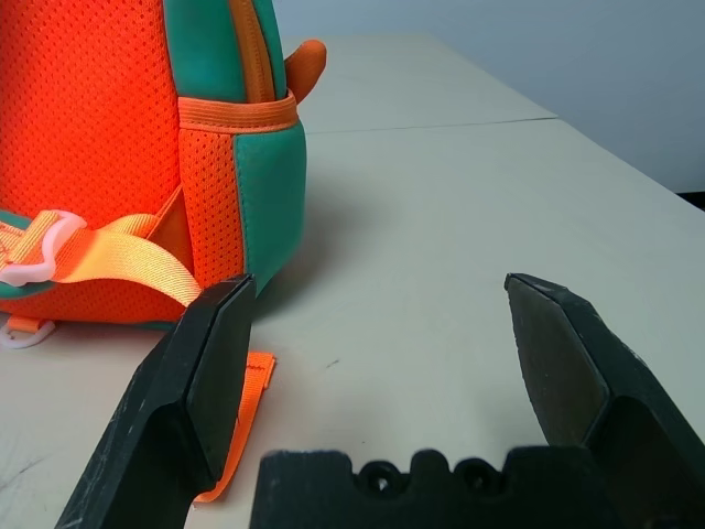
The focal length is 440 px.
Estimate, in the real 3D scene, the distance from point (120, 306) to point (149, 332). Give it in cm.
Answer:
About 2.9 centimeters.
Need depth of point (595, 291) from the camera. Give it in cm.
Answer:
About 24.8 centimeters.
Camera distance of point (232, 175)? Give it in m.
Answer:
About 0.183 meters.
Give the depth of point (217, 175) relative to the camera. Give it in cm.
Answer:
About 18.1 centimeters.
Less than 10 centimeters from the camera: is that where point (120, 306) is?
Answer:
No.
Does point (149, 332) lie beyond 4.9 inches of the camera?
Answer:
Yes.
